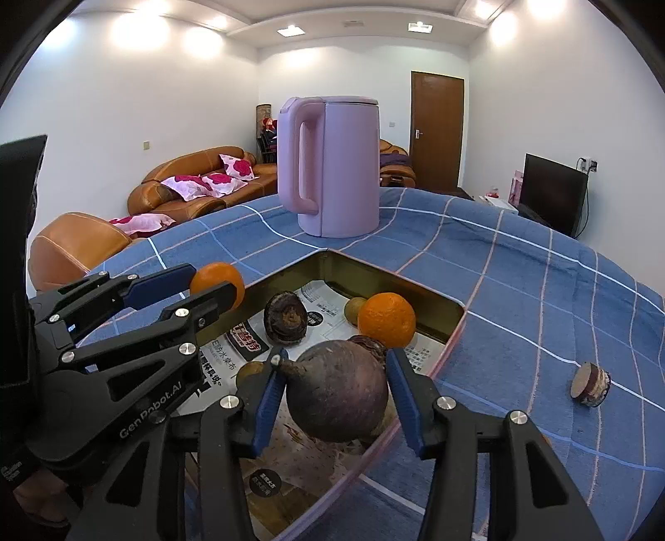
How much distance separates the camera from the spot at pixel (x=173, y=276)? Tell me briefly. I'd estimate 0.14 m.
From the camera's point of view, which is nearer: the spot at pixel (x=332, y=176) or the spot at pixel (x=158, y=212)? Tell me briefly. The spot at pixel (x=332, y=176) is the nearer one.
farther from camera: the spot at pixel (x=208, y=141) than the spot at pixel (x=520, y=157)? yes
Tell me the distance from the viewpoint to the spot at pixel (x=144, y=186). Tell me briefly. Roughly 1.69 m.
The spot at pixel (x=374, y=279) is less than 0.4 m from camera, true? yes
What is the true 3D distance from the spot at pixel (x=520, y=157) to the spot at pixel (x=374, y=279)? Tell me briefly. Looks like 2.58 m.
